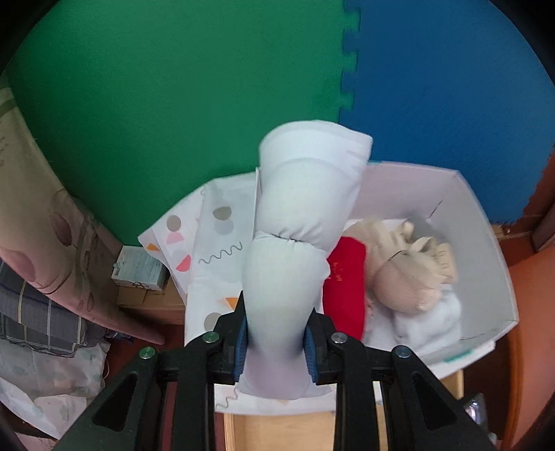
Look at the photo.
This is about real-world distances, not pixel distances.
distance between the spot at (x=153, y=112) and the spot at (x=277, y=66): 22.3 centimeters
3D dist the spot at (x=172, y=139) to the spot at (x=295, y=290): 37.3 centimeters
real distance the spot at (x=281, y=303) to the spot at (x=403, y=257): 16.8 centimeters
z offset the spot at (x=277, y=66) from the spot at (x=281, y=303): 15.6 centimeters
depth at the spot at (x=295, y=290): 8.8 centimeters
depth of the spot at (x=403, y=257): 19.3 centimeters
